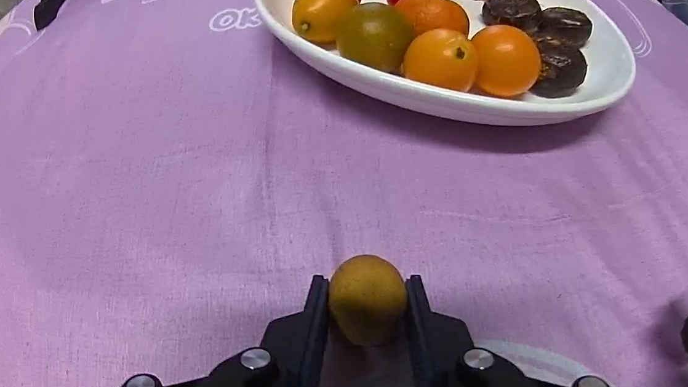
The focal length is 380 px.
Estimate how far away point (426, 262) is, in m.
0.14
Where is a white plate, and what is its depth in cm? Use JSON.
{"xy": [604, 97], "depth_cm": 15.3}
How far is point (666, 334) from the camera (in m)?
0.12
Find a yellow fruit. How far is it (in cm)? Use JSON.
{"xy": [368, 299], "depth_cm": 10.4}
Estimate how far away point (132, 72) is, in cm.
19.7
